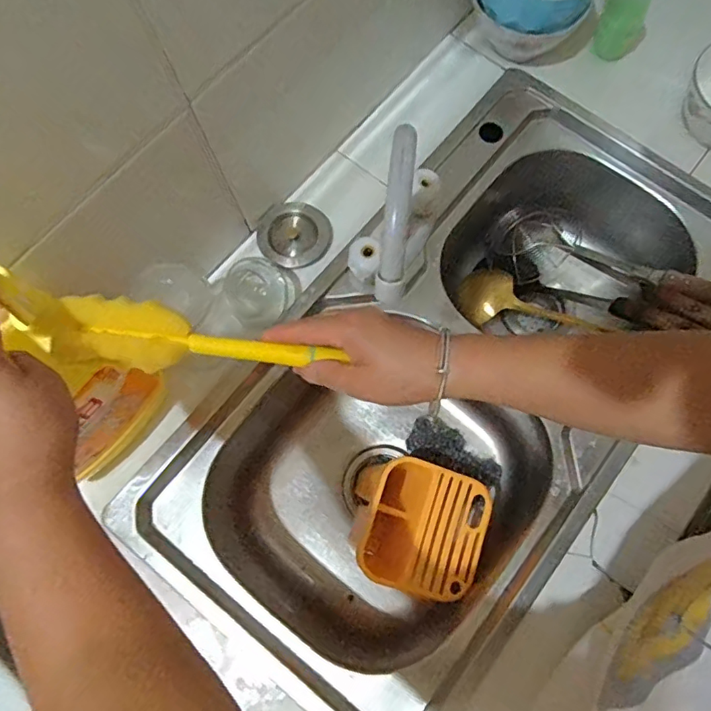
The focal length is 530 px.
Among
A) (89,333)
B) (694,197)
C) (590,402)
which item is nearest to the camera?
(590,402)

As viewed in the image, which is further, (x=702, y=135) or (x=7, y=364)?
(x=702, y=135)

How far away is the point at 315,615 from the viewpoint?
2.147ft

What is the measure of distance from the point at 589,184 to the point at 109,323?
0.615m

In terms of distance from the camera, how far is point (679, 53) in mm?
688

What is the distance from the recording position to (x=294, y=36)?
0.738 meters

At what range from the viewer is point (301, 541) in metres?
0.714

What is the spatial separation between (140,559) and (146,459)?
102mm

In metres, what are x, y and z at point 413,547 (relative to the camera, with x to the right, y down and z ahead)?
(0.069, 0.228, 0.611)

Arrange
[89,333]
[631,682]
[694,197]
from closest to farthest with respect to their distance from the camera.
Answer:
[631,682] → [89,333] → [694,197]

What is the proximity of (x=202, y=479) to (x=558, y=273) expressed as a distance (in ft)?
1.912

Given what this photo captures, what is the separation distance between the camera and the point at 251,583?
2.110ft

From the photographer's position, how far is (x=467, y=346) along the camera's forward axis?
0.368 meters

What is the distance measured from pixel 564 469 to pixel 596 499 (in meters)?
0.045

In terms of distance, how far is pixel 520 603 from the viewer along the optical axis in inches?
20.46

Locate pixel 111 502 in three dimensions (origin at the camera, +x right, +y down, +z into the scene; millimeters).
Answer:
(-251, 154, 568)

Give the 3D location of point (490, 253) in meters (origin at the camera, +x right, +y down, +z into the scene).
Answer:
(0.198, -0.147, 0.766)

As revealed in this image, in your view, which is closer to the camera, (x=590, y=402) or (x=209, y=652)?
(x=590, y=402)

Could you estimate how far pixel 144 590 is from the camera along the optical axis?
297 mm

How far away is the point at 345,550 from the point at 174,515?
24.5cm

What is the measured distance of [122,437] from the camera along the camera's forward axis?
563mm

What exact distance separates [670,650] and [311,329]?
0.961 ft
